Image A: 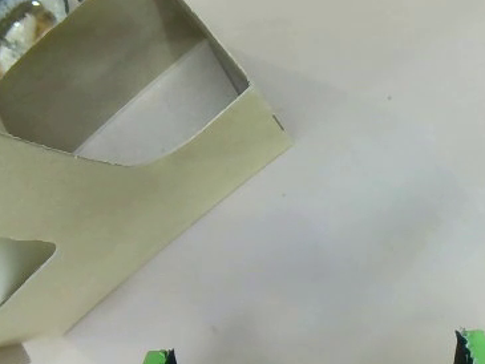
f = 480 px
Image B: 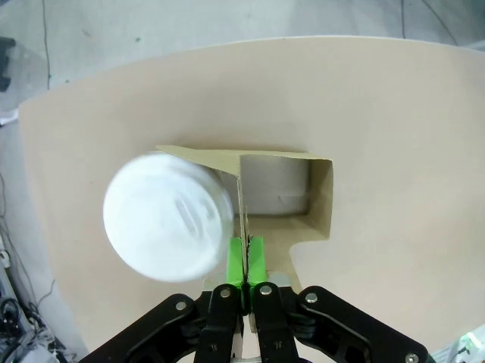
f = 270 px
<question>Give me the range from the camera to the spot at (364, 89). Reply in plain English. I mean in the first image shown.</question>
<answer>I'd estimate 0.248 metres.</answer>
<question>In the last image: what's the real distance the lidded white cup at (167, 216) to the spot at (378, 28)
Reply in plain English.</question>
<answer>About 1.432 metres.</answer>
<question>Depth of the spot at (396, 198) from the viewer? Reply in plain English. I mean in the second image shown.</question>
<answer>Maybe 0.354 metres.</answer>
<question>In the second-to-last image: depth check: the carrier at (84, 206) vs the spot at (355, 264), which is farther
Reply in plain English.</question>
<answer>That's the spot at (355, 264).</answer>
